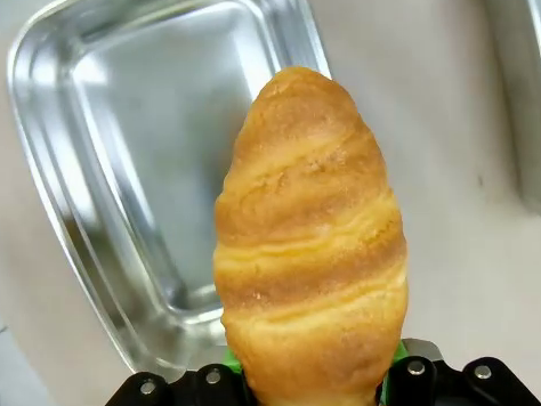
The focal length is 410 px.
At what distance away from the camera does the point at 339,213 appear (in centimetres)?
10.0

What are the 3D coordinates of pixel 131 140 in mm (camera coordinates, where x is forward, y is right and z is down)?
(206, -72, -32)

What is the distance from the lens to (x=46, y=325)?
0.232m

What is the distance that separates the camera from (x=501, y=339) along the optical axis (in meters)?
0.268

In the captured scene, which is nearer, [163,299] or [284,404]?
[284,404]

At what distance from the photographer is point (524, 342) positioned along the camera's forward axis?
0.896 ft

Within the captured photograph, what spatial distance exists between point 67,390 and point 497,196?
318 millimetres

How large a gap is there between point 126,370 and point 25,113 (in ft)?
0.575

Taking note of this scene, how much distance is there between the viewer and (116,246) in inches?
8.14

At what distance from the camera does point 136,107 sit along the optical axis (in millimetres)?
202

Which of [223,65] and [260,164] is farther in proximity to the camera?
[223,65]

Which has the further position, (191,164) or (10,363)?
(10,363)

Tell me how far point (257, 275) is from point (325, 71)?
0.299 ft

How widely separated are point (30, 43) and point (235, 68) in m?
0.101

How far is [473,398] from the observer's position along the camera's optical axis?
0.282 ft

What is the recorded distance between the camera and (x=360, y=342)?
99 millimetres

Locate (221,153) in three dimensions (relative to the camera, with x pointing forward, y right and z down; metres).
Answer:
(0.213, -0.025, -0.026)
